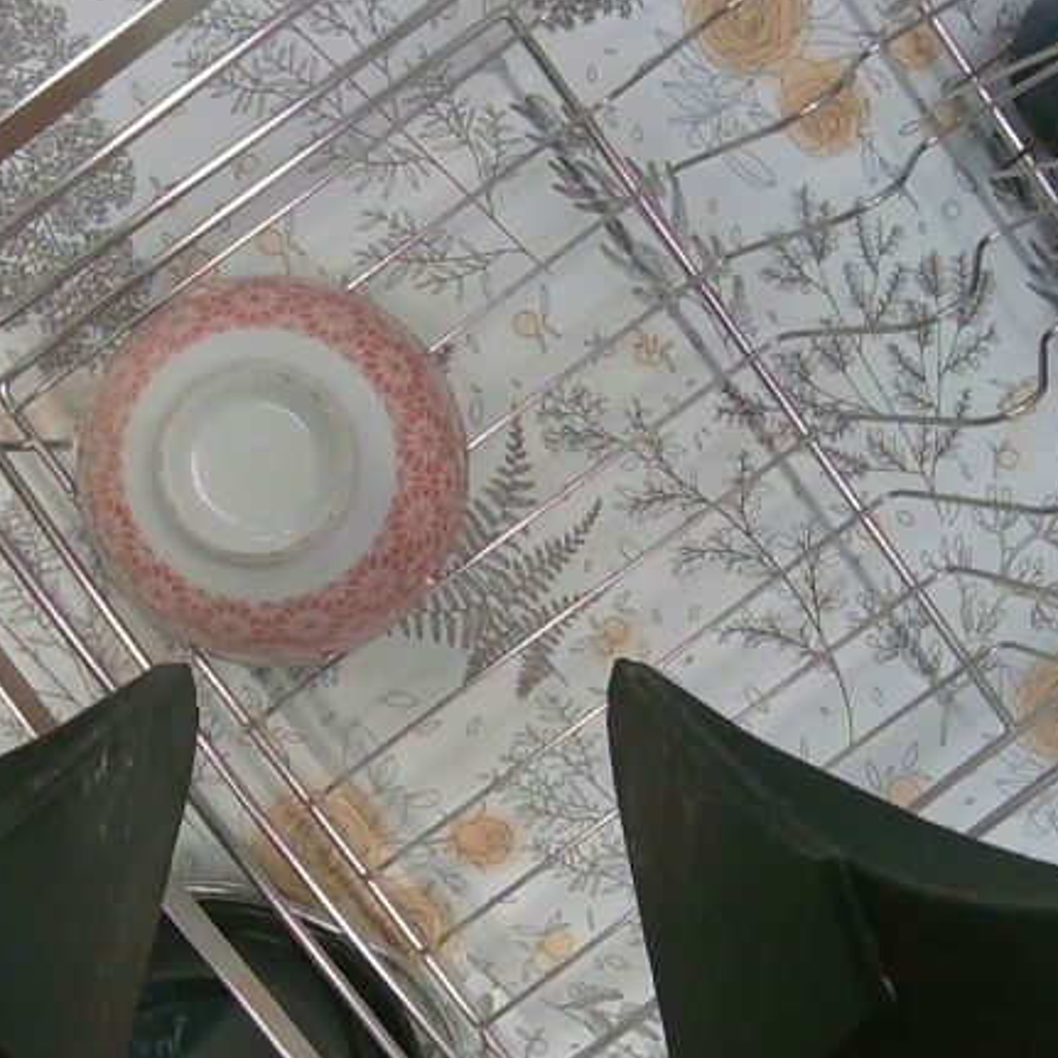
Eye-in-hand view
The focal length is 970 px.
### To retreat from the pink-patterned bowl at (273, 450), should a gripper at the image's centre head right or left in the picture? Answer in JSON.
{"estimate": "right"}

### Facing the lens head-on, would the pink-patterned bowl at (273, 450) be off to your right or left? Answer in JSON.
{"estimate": "right"}

